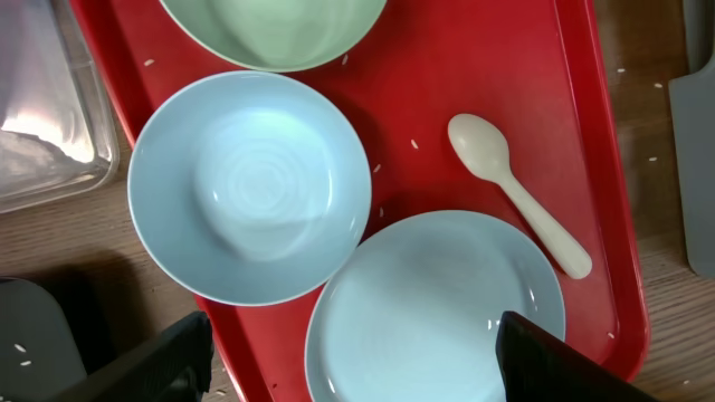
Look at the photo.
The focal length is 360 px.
Compared with the jaws, the bowl @ (249, 171) is off to the left.
The lateral shift required before the jaws line up with the red tray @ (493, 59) is 3.6 inches to the right.
The axial distance from the jaws to the red tray is 7.5 inches.
The axial distance from the jaws to the bowl @ (249, 171) is 5.5 inches.
